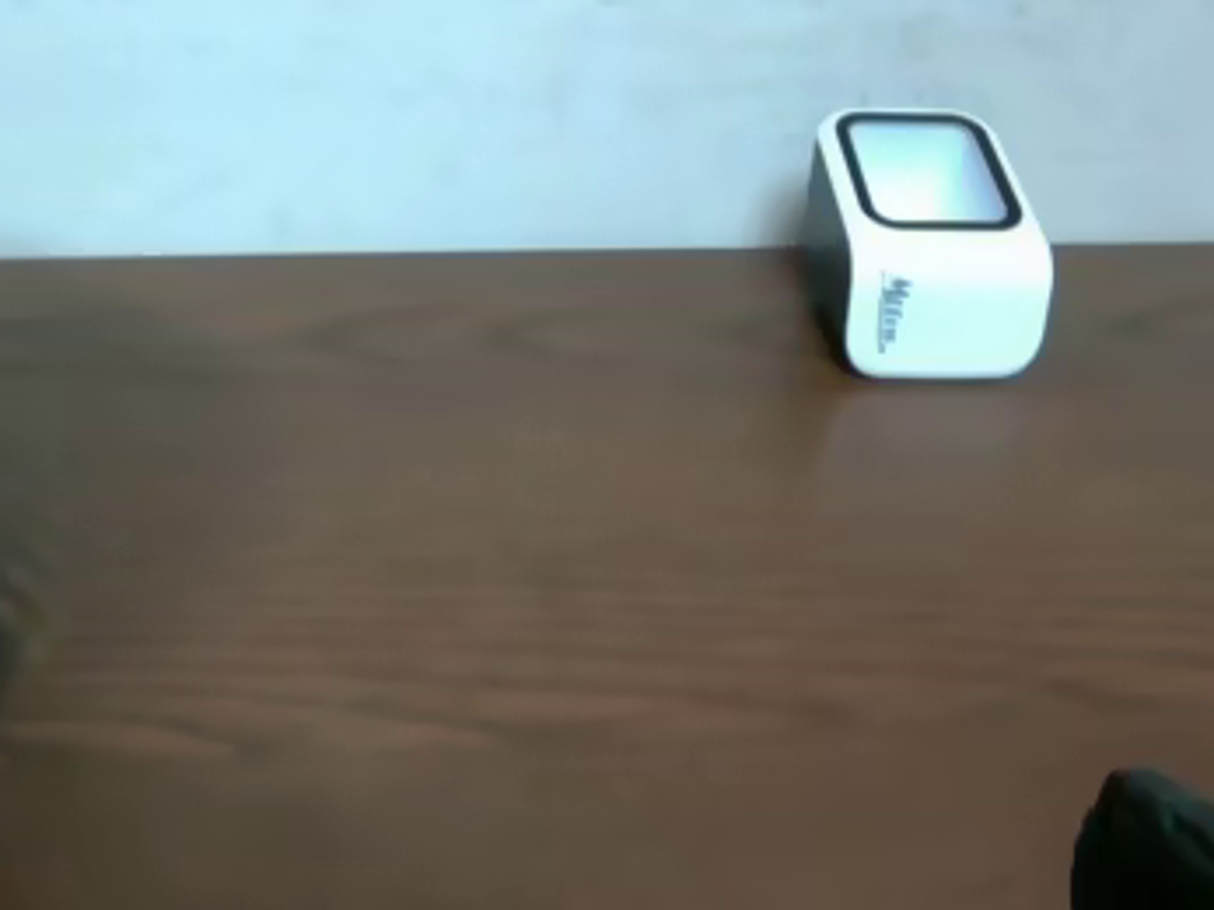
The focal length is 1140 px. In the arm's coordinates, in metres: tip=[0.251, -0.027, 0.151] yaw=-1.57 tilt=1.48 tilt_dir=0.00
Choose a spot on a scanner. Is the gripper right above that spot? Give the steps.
Scanner: pixel (932, 243)
Spot straight below the gripper: below the image
Gap right in the image ≈ 0.176 m
Gap up in the image ≈ 0.392 m
Image right, in the arm's axes = (cos(yaw), sin(yaw)) = (cos(-1.57), sin(-1.57)) = (0.001, -1.000)
Image up, in the arm's axes = (-sin(yaw), cos(yaw)) = (1.000, 0.001)
Move = gap right × image right + gap up × image up = 0.176 × (0.001, -1.000) + 0.392 × (1.000, 0.001) = (0.392, -0.176) m
New position = tip + move = (0.251, -0.027) + (0.392, -0.176) = (0.643, -0.203) m
Length of the move = √(0.392² + (-0.176)²) = 0.430 m
Lined up (within 0.02 m)? 0.430 ≥ 0.02, so no
